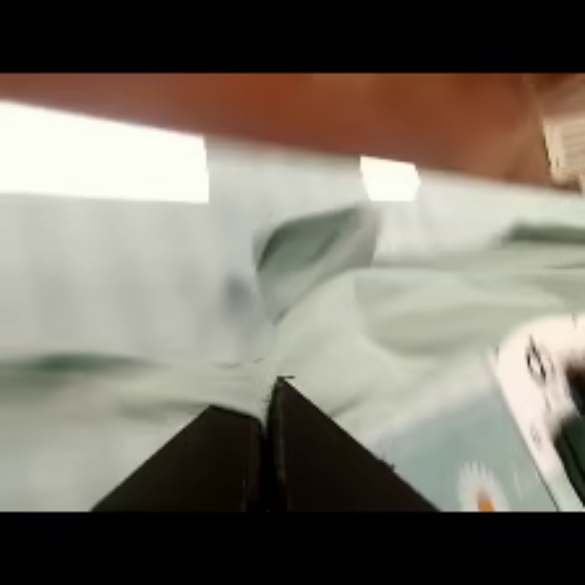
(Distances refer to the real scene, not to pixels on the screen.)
Q1. Distance from point (97, 416) to point (411, 241)? Roughly is fine.
A1. 0.64 metres.

Q2. Point (325, 178) vs point (87, 379): is the first one farther from the camera?
A2. Yes.

Q3. What's the distance from my viewpoint to point (218, 283)? Roughly is fine.
A3. 0.71 metres.

Q4. Is point (411, 241) nearer to the point the photo was taken from than point (116, 285)?
A4. No.

Q5. What's the depth of point (144, 272) in this frame? Roughly is fine.
A5. 0.65 metres.

Q6. Need depth of point (97, 416) from the camera. Roughly is fine.
A6. 0.57 metres.

Q7. I want to know how far point (87, 379) is from point (218, 283). Roughly is fine.
A7. 0.20 metres.

